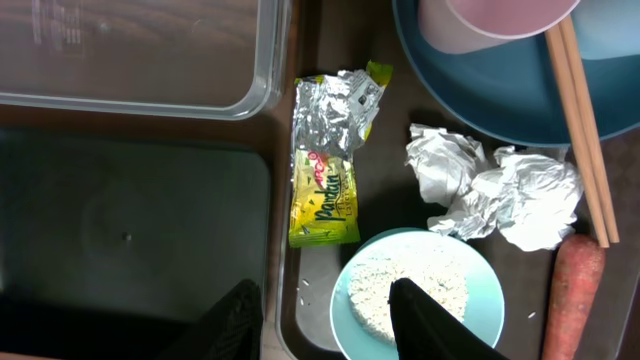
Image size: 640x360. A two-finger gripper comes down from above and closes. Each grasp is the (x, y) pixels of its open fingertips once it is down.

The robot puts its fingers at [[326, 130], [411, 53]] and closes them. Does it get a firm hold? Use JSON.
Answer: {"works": false, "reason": "blocked"}

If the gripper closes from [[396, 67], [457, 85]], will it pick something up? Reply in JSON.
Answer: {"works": false, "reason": "finger_hits_object"}

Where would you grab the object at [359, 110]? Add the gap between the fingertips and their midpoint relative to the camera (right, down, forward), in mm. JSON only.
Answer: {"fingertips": [[331, 95], [390, 115]], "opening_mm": 43, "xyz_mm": [27, -52, 224]}

